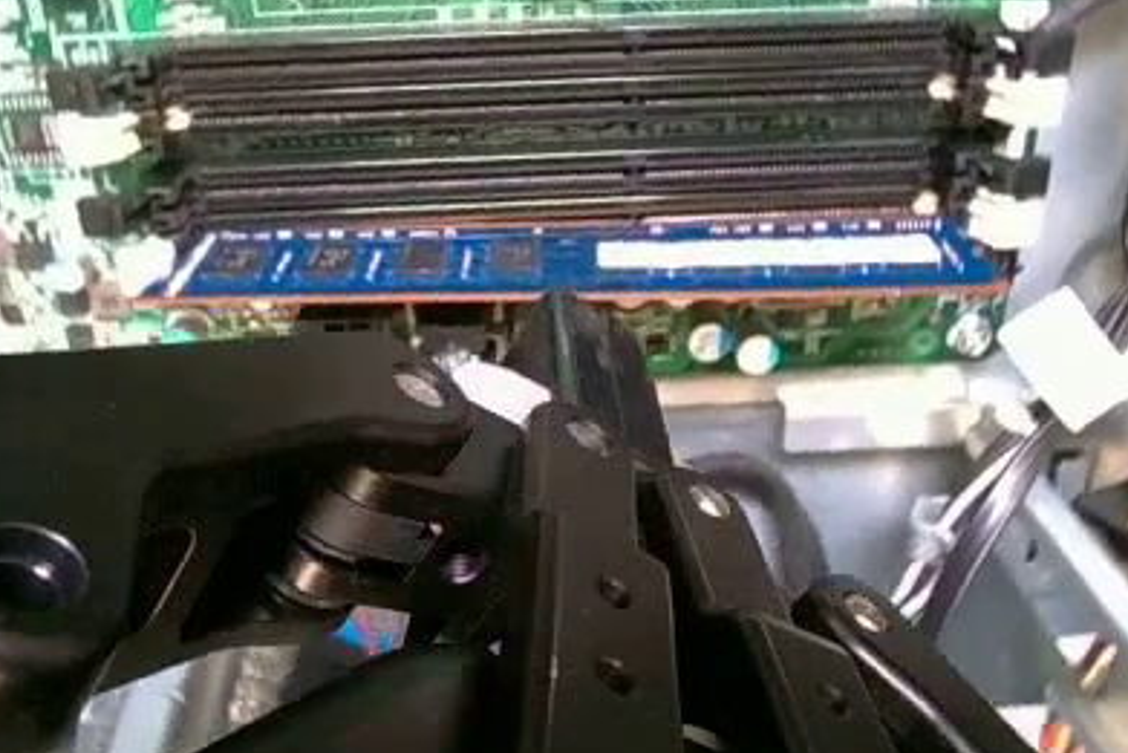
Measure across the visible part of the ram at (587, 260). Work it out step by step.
Physical span ≈ 13.0 cm
Opposite edges: (176, 269), (987, 253)
Span in pixels = √((987 − 176)² + (269 − 253)²) = 811 px
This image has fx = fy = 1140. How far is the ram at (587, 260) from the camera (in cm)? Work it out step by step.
Depth = focal length × physical span ÷ span in pixels = 1140 × 13.0 ÷ 811 = 18.3 cm
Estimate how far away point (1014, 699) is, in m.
0.222
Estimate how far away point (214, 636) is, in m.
0.100
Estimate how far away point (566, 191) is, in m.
0.198
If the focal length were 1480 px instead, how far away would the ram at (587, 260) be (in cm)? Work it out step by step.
Depth = focal length × physical span ÷ span in pixels = 1480 × 13.0 ÷ 811 = 23.7 cm
